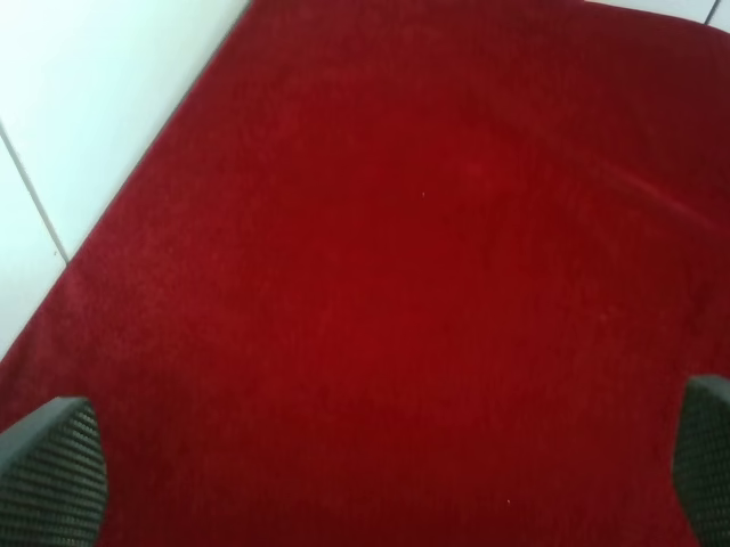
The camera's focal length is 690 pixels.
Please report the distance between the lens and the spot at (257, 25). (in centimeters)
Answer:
55.3 cm.
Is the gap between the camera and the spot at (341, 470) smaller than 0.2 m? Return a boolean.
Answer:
False
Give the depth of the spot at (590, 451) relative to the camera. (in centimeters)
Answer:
37.9 cm.
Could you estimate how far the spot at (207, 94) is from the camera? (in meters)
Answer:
0.507 m.
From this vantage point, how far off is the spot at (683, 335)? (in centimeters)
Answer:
42.4 cm.
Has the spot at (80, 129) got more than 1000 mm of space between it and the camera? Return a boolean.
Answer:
False
